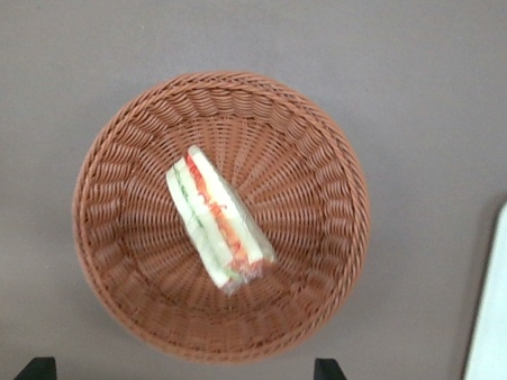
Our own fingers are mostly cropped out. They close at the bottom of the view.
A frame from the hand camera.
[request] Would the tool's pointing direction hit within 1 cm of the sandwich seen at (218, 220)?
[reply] No
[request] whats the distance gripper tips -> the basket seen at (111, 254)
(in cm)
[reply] 32.4
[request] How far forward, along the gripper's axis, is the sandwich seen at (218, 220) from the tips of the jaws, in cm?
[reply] 22.4
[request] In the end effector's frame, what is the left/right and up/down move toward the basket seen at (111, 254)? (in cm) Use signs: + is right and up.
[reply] (-10.4, -3.0)
